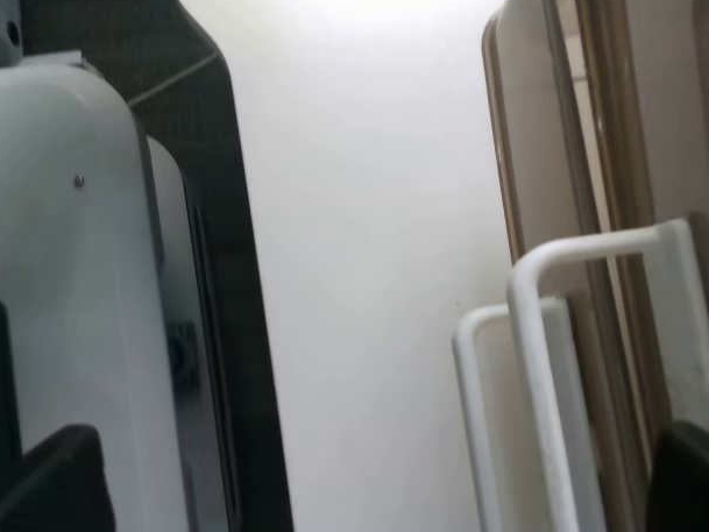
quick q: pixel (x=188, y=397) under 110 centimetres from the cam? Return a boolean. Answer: true
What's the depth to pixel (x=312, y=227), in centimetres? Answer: 36.4 centimetres
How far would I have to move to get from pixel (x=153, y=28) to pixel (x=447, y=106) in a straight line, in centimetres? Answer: 114.6 centimetres
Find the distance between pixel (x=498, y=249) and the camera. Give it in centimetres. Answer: 36.6 centimetres
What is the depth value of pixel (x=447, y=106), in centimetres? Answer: 37.1 centimetres
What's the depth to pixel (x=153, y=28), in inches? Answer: 53.7 inches
